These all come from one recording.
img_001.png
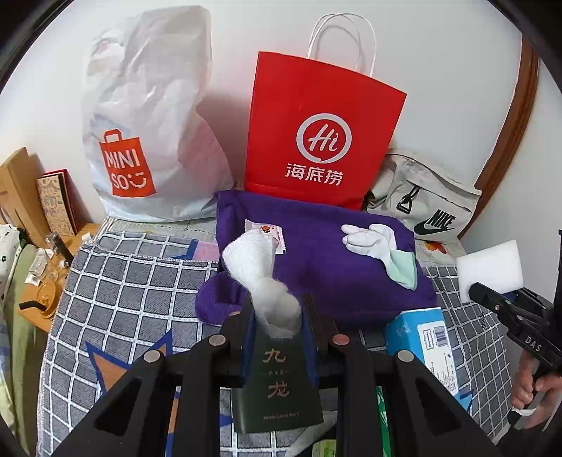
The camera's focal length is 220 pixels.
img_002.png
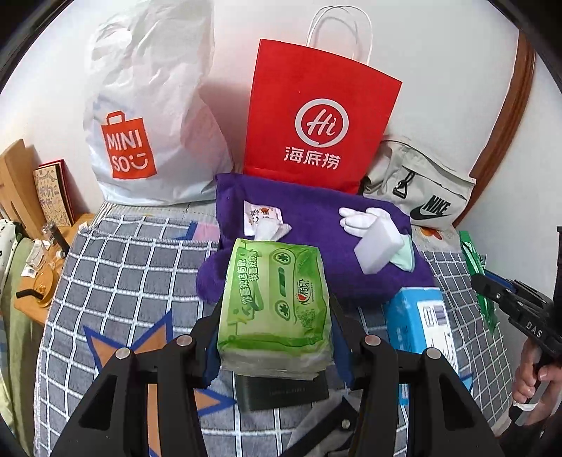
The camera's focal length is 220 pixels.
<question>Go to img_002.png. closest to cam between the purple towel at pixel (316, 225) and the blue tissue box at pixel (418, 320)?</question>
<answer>The blue tissue box.</answer>
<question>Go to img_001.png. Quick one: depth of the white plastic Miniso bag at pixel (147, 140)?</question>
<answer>194 millimetres.</answer>
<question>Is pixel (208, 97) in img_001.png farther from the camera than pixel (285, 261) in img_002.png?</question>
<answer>Yes.</answer>
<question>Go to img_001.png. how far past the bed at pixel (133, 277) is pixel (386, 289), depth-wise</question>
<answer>60 millimetres.</answer>
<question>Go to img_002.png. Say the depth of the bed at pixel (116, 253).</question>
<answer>251 millimetres.</answer>
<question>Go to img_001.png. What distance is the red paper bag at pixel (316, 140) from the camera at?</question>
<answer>293 millimetres.</answer>
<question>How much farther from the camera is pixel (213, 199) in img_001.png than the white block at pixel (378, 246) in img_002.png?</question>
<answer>43 millimetres.</answer>
